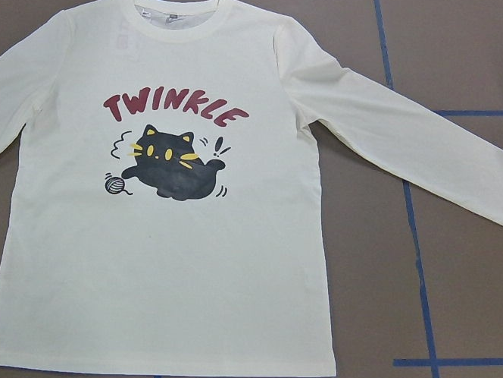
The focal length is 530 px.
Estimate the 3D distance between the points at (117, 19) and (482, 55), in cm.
65.5
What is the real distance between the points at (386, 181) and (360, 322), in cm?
23.0
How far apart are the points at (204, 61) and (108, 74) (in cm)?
17.1
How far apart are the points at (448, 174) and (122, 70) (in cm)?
57.1
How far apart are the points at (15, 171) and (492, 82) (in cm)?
83.5
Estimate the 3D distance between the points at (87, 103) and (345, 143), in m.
0.44
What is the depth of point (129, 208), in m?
0.83
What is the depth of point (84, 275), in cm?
79.9
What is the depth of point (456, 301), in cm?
79.3
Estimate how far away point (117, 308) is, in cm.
78.4
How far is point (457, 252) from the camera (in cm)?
82.1
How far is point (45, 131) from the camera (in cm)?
88.5
